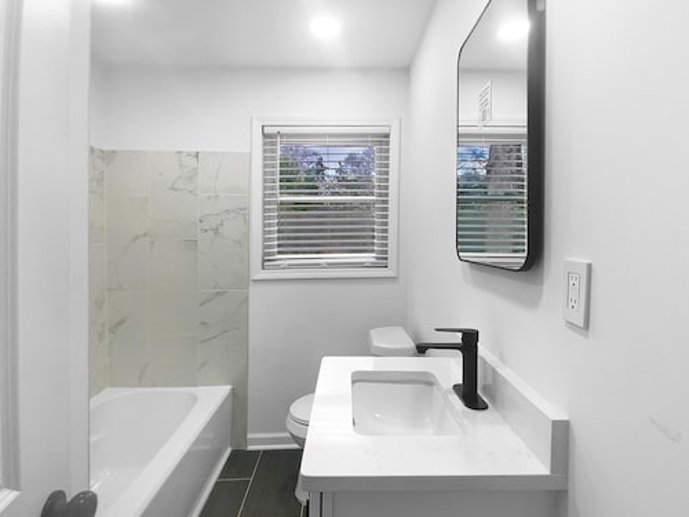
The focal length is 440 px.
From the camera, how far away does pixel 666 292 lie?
1.88 feet

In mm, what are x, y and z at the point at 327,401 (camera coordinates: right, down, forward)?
(-46, 405, 1227)

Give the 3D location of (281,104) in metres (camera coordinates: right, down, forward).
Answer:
(-0.39, -0.99, 2.97)

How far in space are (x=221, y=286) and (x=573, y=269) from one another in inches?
96.6

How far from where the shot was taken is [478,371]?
4.50 ft

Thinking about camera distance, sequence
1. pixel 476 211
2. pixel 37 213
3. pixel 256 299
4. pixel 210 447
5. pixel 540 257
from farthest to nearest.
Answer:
pixel 256 299
pixel 210 447
pixel 476 211
pixel 540 257
pixel 37 213

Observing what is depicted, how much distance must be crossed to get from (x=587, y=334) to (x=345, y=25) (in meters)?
2.17

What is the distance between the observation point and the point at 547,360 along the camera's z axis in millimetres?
943

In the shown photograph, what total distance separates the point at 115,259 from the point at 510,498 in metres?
2.80

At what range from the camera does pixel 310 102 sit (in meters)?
2.97

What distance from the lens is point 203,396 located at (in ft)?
9.19

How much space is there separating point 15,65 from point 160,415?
264 centimetres

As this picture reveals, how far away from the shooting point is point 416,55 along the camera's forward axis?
2.65m

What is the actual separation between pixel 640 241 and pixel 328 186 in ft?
8.03

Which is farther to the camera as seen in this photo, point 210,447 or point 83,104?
point 210,447

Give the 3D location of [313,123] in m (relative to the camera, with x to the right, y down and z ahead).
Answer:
(-0.19, -0.87, 2.94)

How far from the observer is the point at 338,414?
1139 millimetres

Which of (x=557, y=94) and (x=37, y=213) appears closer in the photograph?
(x=37, y=213)

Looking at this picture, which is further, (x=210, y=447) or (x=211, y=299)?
(x=211, y=299)

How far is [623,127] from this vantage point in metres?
0.69

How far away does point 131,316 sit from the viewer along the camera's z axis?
2.95 meters

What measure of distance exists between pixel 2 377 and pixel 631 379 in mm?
870

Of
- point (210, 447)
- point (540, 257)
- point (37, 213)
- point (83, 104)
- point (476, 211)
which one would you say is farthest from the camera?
point (210, 447)
